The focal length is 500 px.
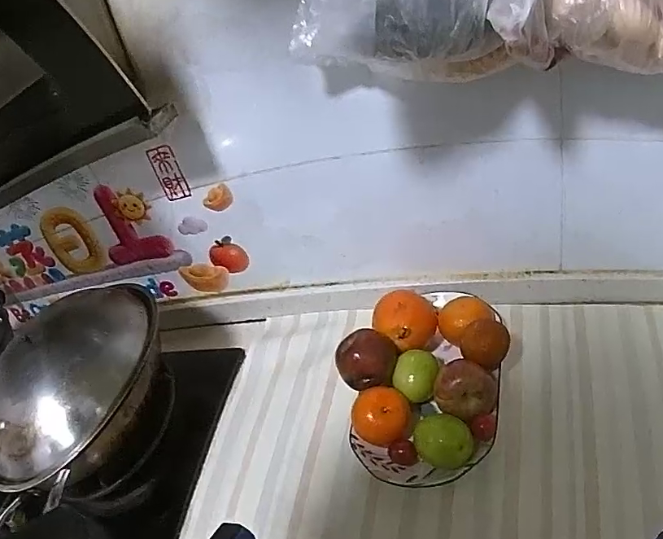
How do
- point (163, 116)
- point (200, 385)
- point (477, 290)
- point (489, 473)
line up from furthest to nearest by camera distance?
1. point (200, 385)
2. point (477, 290)
3. point (163, 116)
4. point (489, 473)

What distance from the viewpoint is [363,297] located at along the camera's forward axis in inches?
27.31

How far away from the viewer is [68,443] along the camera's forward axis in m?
0.47

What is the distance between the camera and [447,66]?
1.404 ft

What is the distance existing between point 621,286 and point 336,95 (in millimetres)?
413

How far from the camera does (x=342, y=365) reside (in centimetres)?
53.9

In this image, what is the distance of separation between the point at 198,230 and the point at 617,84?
545mm

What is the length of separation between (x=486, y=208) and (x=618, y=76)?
219 millimetres

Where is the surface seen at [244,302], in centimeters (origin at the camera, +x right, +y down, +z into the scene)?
(-13.1, 4.5, 75.3)

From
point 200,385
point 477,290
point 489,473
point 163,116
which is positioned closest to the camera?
point 489,473

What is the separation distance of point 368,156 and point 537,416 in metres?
0.34

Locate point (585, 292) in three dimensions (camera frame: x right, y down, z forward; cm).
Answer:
(31.9, 2.1, 58.6)

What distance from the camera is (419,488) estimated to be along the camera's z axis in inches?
17.63

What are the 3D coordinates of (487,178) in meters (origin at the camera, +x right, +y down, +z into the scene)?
(0.168, -0.106, 0.542)

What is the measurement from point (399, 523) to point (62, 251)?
2.279 feet

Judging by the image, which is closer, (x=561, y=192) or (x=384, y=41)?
(x=384, y=41)

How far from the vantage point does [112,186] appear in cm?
67.2

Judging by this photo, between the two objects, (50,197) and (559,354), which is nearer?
(559,354)

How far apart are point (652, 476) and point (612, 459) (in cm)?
4.7

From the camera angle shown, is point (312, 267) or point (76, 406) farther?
point (312, 267)

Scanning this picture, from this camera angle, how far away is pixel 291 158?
58.8cm

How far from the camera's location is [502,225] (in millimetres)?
576

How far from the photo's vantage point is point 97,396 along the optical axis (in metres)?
0.51
